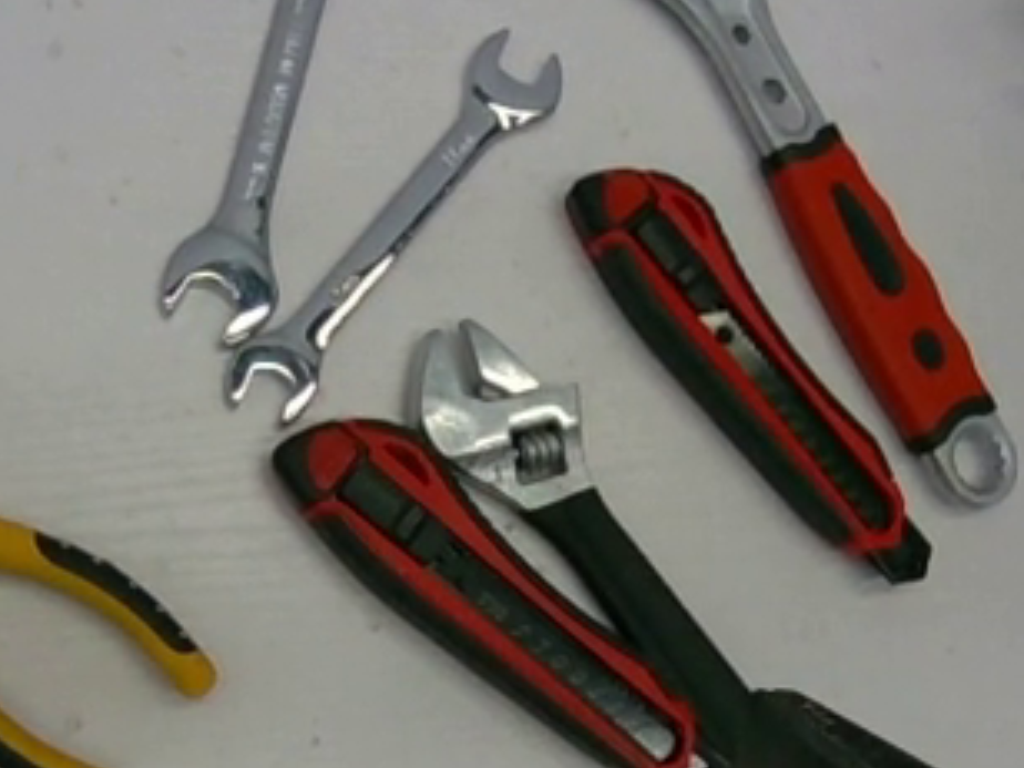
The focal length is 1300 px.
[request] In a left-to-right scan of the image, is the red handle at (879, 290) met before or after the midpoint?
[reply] after
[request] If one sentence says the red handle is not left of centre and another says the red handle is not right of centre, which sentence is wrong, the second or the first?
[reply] the second
